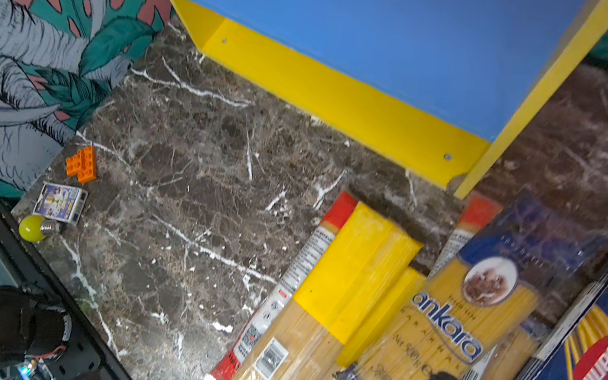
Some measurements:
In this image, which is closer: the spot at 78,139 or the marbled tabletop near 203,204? The marbled tabletop near 203,204 is closer.
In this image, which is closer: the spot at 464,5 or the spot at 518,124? The spot at 518,124 is closer.
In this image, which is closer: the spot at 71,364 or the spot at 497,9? The spot at 497,9 is closer.
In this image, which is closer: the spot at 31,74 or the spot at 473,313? The spot at 473,313 is closer.
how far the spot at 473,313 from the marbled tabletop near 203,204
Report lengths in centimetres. 37.9 centimeters or so.
